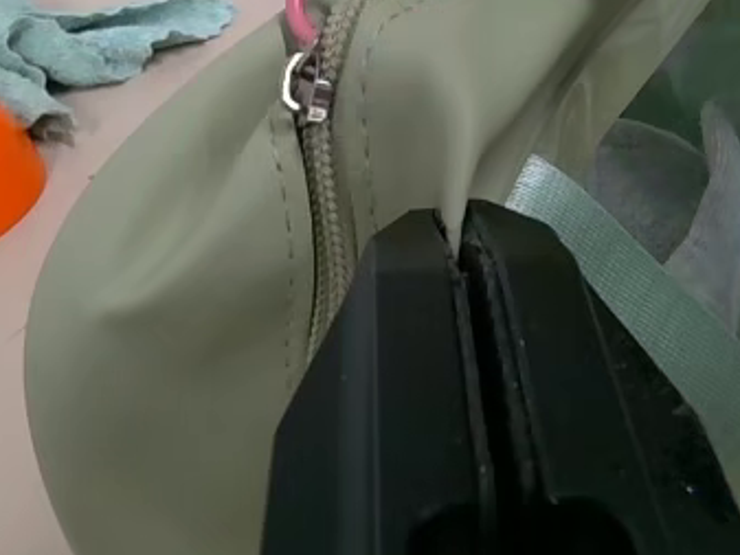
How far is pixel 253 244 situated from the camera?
0.112m

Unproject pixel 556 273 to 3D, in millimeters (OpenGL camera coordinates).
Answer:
(16, 1, -76)

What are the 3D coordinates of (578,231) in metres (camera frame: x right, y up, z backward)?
(0.029, 0.007, -0.118)

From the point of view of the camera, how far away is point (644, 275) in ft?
0.405

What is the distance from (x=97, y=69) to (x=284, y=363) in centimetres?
36.9

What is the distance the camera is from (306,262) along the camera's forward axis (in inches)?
4.43

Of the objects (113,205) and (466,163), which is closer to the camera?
(466,163)

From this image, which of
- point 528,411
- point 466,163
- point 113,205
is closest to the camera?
point 528,411

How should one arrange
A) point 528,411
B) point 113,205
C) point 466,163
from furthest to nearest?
point 113,205 > point 466,163 > point 528,411

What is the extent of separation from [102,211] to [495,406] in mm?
74

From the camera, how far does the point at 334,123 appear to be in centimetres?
10.9

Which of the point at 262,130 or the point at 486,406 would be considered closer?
the point at 486,406

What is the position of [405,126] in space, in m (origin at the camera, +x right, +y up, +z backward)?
(0.004, 0.019, -0.104)

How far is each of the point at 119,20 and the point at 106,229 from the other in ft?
1.335

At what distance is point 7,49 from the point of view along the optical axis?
423 mm

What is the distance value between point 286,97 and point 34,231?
0.280 m

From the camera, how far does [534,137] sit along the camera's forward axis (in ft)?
0.388

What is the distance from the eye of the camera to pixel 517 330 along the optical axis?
0.231ft

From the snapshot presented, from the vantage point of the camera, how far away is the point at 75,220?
4.89 inches

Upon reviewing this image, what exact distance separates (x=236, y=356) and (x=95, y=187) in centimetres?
3.2

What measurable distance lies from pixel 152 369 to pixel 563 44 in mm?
71

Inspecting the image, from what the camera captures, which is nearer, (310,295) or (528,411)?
(528,411)

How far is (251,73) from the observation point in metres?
0.118
